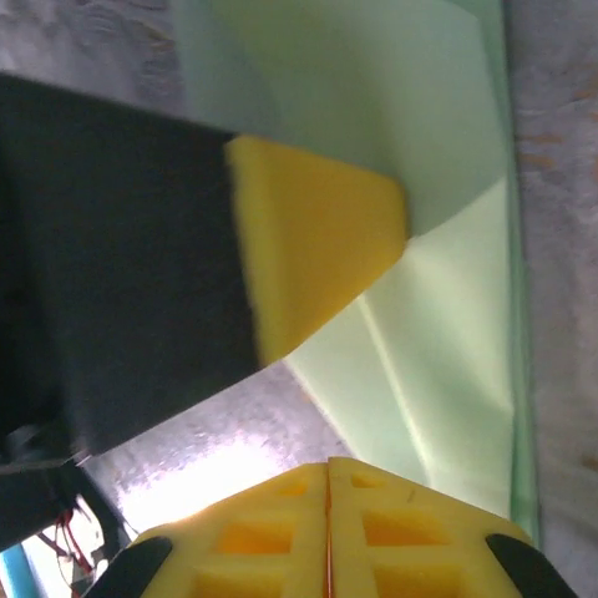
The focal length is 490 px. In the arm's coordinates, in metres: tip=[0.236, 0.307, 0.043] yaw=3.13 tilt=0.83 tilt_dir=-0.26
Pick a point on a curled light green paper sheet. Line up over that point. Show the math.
Curled light green paper sheet: pixel (385, 86)
Where the gripper would land: (412, 432)
Error right in the image ≈ -0.007 m
Error up in the image ≈ 0.073 m
Image right, in the arm's axes = (cos(yaw), sin(yaw)) = (cos(3.13), sin(3.13)) = (-1.000, 0.012)
Image up, in the arm's axes = (-sin(yaw), cos(yaw)) = (-0.012, -1.000)
Move = error right · image right + error up · image up = -0.007 · (-1.000, 0.012) + 0.073 · (-0.012, -1.000) = (0.006, -0.073) m
New position = tip + move = (0.236, 0.307) + (0.006, -0.073) = (0.242, 0.234) m
Length of the move = √(0.006² + (-0.073)²) = 0.073 m
Lined up already (within 0.02 m)? 0.073 ≥ 0.02, so no
